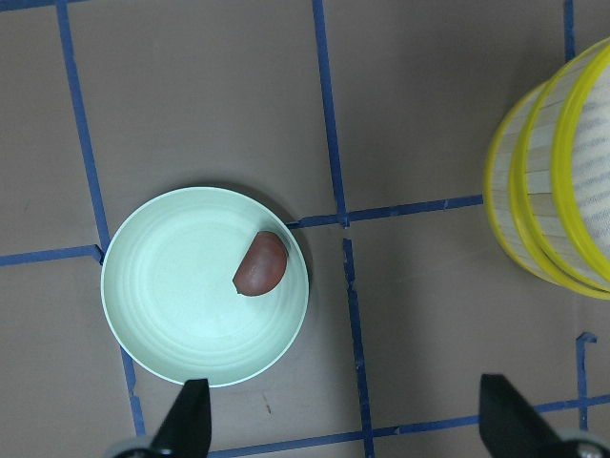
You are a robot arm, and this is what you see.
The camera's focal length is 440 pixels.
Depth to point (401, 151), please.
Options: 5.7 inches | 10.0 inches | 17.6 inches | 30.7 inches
17.6 inches
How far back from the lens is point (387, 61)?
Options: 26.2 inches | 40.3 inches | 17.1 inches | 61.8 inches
17.1 inches
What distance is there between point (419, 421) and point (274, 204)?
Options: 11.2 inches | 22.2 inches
11.2 inches
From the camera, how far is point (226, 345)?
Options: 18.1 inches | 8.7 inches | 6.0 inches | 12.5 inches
18.1 inches
